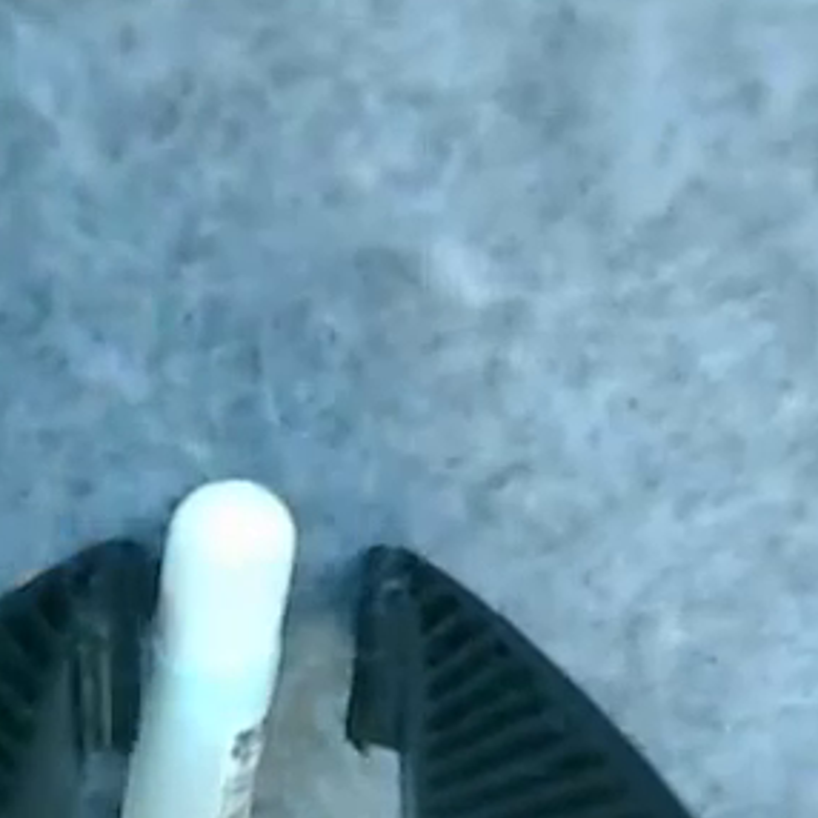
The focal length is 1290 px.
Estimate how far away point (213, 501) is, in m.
0.11
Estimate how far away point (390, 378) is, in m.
0.11
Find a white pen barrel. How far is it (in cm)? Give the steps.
Position in the image: (204, 742)
Edge pixels: (134, 747), (255, 767)
Apparent size = sqrt((255 - 134)^2 + (767 - 747)^2) = 123 px
Physical size ≈ 1.1 cm
Distance from the camera = focal length * physical size / apparent size = 1290 * 1.1 / 123 = 11.5 cm
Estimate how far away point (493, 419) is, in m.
0.11
